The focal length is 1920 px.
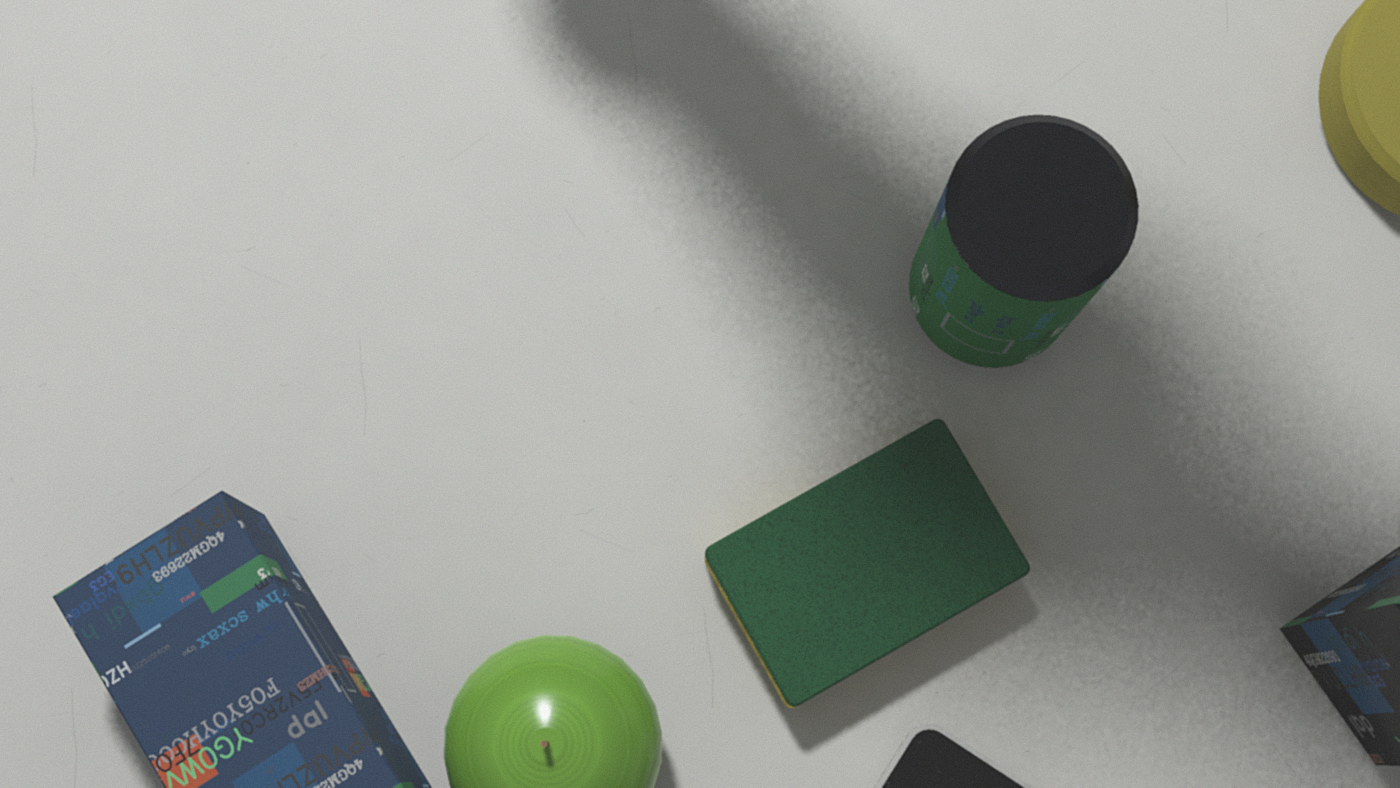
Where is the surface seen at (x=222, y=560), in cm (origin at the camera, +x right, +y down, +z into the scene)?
(-16.9, 5.9, 68.0)

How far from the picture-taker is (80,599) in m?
0.677

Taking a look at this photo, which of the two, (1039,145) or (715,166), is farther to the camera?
(715,166)

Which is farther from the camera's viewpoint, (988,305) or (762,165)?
(762,165)

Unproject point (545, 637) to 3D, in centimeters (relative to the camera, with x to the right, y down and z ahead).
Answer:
(-5.6, 8.9, 70.0)

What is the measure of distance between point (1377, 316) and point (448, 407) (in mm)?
373

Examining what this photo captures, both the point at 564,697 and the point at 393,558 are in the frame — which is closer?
the point at 564,697

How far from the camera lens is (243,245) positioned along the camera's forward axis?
30.50 inches

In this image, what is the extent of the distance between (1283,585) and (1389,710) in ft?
0.250

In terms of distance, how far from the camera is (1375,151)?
0.749m

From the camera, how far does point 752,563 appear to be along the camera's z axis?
28.46 inches

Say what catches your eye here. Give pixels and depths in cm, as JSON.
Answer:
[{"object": "sponge", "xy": [865, 562], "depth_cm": 72.3}]

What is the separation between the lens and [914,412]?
76.3cm

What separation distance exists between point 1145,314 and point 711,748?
0.244 metres

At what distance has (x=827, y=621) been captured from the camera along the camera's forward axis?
0.719 metres

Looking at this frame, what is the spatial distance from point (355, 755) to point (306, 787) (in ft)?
0.065

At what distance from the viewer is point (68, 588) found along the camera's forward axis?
2.224 feet

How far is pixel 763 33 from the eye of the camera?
792 millimetres
